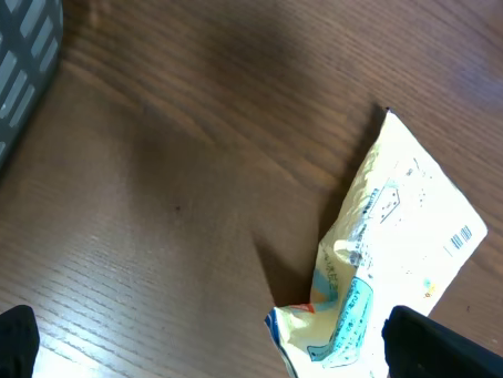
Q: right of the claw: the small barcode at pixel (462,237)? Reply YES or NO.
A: YES.
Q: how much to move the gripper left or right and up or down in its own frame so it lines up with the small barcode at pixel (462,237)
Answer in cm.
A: right: 19.1, down: 7.0
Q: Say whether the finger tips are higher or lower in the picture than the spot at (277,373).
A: Higher.
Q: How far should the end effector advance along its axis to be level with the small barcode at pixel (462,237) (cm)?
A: 15.6
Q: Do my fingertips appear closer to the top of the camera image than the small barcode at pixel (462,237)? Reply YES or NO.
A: NO.
